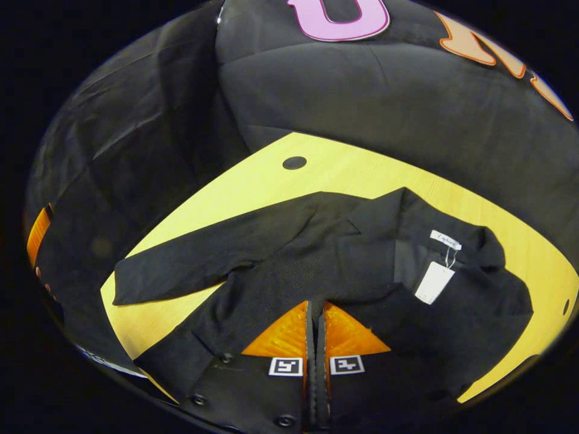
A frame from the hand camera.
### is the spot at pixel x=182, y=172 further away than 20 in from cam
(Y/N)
Y

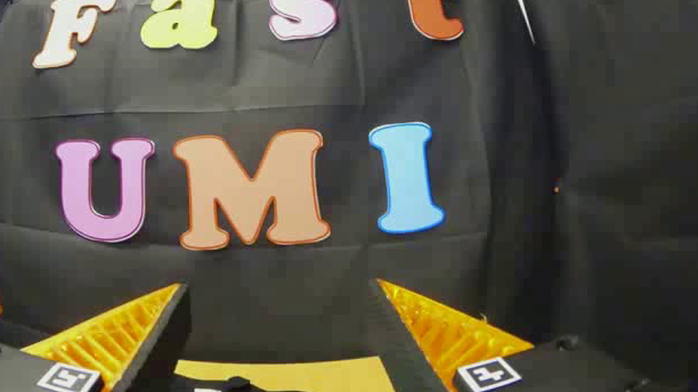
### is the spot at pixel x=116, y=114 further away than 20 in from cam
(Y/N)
Y

